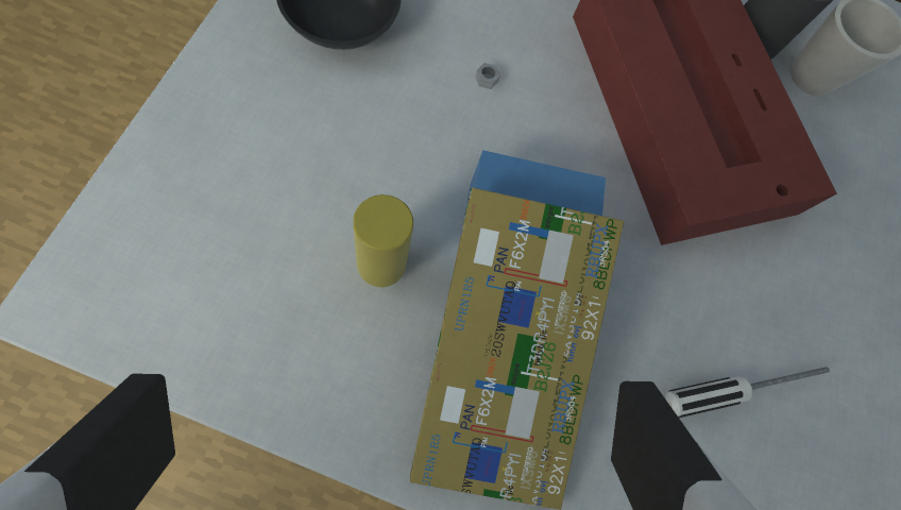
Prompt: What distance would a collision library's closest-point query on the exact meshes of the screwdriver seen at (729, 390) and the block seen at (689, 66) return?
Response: 98 millimetres

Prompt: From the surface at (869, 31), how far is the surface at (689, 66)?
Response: 151 millimetres

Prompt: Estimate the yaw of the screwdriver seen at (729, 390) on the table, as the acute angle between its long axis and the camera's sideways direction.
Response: 12°

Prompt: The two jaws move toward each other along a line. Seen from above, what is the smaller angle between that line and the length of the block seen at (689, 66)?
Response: 75°

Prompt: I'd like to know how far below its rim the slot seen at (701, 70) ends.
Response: 13 millimetres

